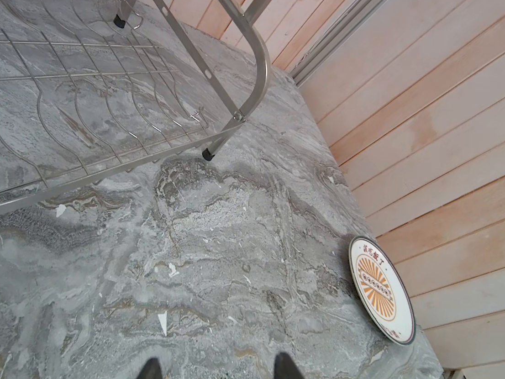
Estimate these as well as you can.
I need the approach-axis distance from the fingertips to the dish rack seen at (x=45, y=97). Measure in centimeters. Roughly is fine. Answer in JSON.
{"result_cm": 26}
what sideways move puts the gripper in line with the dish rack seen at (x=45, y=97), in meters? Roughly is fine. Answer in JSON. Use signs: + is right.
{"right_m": -0.18}
